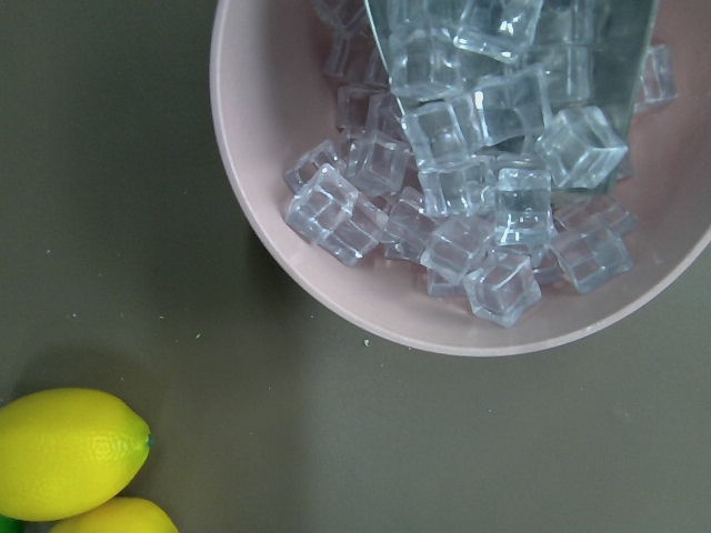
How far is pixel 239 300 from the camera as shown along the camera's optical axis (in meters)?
0.30

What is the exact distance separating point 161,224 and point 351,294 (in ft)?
0.45

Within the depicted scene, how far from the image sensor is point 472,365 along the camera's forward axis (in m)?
0.31

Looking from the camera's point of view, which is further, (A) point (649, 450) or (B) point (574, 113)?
(A) point (649, 450)

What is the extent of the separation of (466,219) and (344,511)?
0.22 meters

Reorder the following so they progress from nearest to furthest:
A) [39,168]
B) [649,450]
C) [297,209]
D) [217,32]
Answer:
[217,32] < [297,209] < [39,168] < [649,450]

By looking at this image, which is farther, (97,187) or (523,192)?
(97,187)

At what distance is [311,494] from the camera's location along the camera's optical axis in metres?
0.32

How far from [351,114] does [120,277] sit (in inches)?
6.46

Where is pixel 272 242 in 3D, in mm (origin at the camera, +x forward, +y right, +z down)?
(196, -32, -8)

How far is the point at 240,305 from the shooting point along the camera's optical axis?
0.991 ft

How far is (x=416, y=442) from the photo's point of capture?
31.5cm

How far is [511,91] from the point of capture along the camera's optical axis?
189 mm

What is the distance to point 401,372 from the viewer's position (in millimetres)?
307

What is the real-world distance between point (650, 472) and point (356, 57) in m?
0.30

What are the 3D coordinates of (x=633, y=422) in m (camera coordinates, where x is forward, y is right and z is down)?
(0.310, 0.168, 0.096)

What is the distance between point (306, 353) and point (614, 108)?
0.670 ft

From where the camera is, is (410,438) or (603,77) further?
(410,438)

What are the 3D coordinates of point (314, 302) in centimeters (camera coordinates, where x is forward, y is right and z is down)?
(30.0, -2.4, 2.2)

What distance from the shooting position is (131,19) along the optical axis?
0.900 ft

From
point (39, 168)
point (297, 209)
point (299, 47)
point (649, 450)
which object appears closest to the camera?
point (297, 209)

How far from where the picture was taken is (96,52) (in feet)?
0.91

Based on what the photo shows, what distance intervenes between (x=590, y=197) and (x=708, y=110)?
2.41 inches
